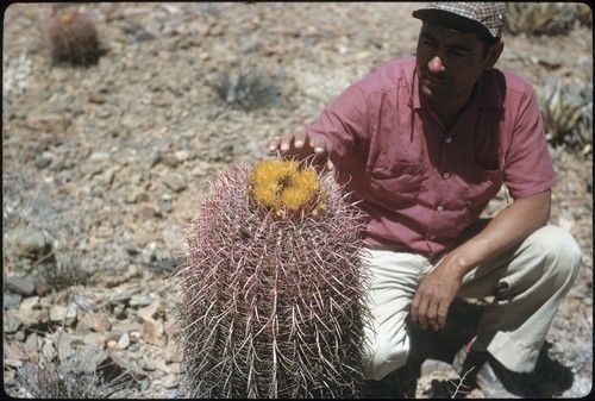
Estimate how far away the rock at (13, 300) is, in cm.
313.1
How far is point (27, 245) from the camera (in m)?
3.37
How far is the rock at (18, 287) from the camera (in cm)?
318.9
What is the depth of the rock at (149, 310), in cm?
318.0
